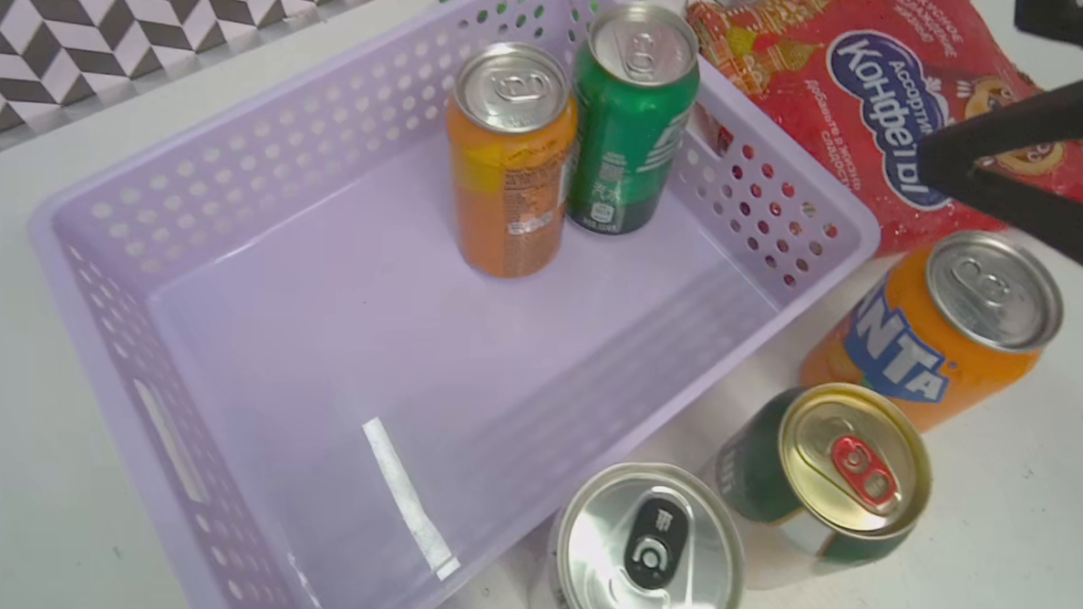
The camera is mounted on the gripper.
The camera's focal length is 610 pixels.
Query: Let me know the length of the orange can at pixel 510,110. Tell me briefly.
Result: Around 12.2 centimetres, longest side.
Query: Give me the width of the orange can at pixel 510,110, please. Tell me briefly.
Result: Approximately 6.1 centimetres.
